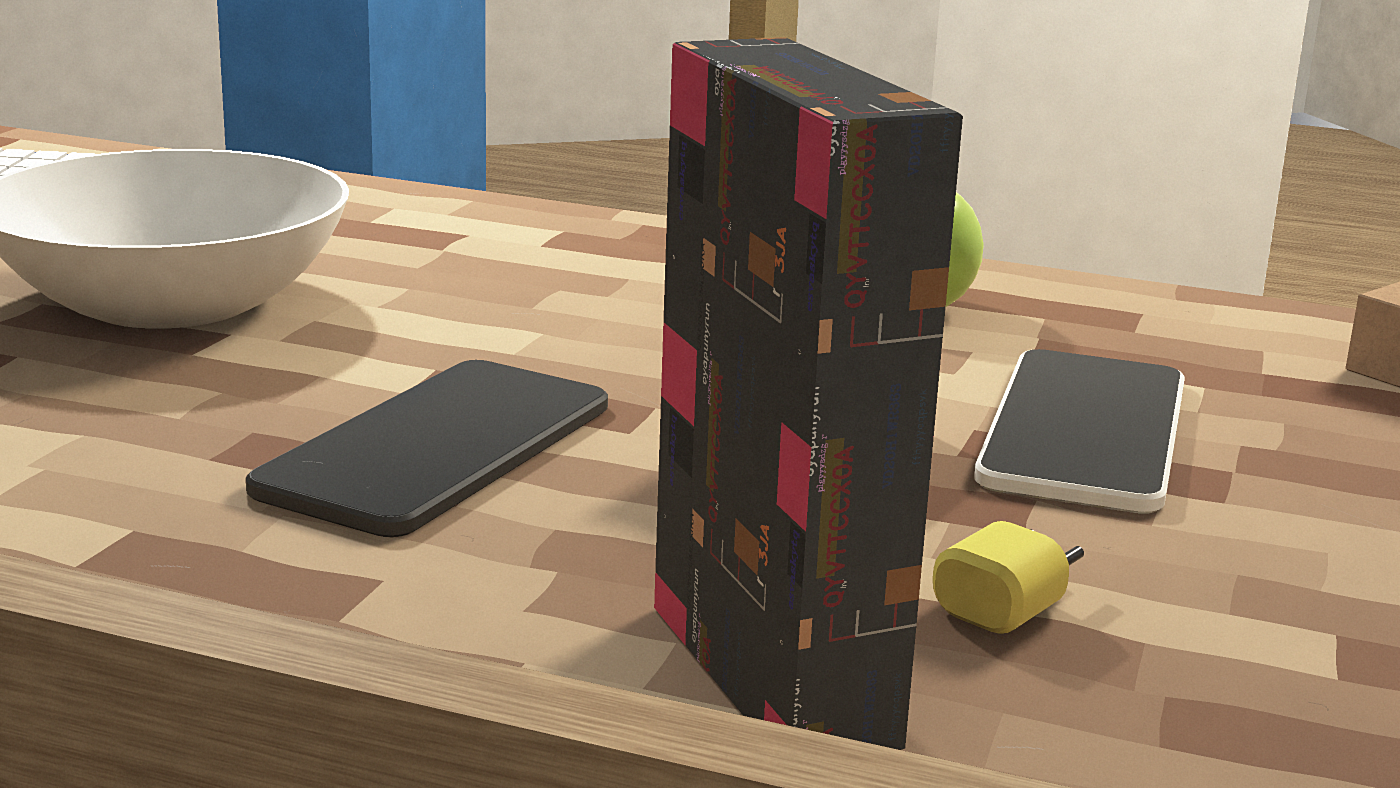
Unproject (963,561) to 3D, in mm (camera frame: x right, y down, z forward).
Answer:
(86, 55, 604)

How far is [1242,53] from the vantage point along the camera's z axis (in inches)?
104.85

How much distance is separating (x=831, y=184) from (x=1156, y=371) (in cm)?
39.9

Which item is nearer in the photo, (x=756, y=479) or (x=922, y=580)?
(x=756, y=479)

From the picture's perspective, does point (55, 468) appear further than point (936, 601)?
Yes

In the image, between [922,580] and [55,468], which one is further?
[55,468]

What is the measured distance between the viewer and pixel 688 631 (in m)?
0.586

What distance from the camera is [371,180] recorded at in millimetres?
1097

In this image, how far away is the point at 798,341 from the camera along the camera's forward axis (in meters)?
0.487

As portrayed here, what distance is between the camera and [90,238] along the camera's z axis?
0.909 m

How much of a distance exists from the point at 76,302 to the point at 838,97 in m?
0.462

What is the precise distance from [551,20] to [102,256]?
3.791 meters

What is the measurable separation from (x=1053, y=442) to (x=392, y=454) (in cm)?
26.1

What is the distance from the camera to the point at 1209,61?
2.682 metres

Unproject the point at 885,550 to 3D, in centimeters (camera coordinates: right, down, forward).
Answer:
(5.1, 4.3, 50.9)

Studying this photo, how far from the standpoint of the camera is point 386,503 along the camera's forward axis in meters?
0.662

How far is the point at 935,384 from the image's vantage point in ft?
1.627
